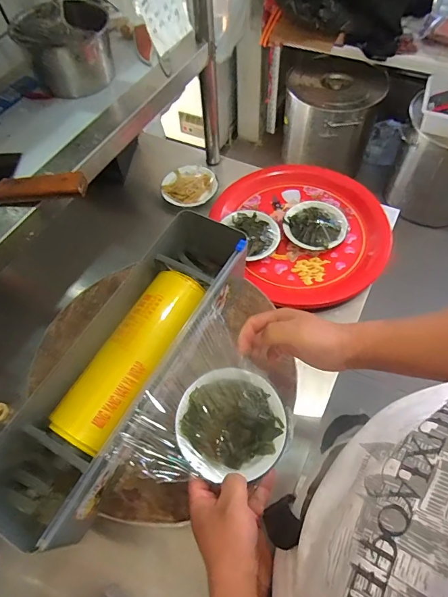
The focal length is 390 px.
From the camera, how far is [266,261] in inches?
31.81

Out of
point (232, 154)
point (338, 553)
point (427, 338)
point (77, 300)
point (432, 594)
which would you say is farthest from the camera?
point (232, 154)

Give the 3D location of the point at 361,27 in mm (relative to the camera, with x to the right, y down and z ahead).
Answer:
(534, -1052, 1520)

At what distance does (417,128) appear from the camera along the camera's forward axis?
155.0 centimetres

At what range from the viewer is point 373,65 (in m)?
1.76

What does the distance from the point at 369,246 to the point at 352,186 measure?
0.17 m

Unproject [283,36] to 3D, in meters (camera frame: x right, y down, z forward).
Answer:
(0.245, -1.083, 1.618)

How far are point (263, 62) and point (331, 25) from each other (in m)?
0.36

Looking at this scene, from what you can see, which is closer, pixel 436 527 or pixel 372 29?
pixel 436 527

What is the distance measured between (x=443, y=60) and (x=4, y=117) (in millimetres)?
1738

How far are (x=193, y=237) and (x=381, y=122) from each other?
68.38 inches

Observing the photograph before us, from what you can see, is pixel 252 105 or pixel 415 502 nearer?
pixel 415 502

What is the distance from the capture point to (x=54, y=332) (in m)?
0.66

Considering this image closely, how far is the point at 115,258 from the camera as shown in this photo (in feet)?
2.75

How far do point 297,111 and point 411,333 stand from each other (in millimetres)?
1551

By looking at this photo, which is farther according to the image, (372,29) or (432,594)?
(372,29)

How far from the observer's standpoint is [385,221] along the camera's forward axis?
851 mm

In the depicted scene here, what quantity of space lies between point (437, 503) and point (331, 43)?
73.50 inches

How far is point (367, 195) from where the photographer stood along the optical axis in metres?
0.88

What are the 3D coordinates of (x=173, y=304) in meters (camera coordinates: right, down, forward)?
(-0.072, 0.008, 0.568)

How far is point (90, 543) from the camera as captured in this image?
65.9cm

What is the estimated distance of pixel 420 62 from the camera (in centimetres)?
165.6

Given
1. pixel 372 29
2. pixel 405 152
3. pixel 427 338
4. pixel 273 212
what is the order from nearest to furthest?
pixel 427 338 → pixel 273 212 → pixel 372 29 → pixel 405 152
